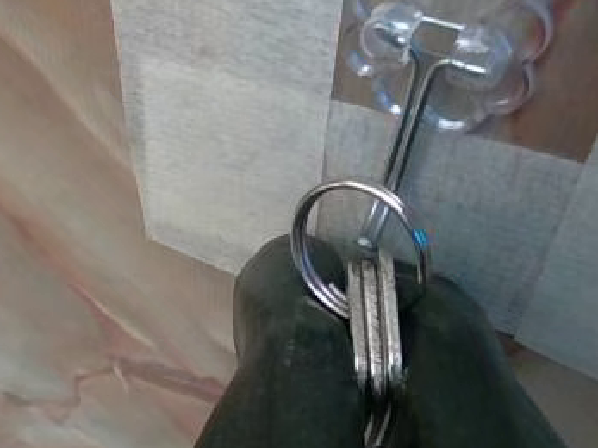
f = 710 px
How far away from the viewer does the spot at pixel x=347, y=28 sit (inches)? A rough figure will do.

The spot at pixel x=347, y=28 sits about 3 inches away.

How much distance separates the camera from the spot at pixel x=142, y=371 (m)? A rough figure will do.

It's 0.17 meters away.

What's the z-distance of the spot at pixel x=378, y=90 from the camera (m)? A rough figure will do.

I'd estimate 0.09 meters.

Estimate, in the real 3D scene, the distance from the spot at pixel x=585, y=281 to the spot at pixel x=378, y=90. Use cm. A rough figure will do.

Around 4 centimeters.

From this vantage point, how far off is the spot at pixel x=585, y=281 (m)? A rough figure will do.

It's 0.09 meters away.

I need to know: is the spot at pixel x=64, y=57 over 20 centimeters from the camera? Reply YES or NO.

NO

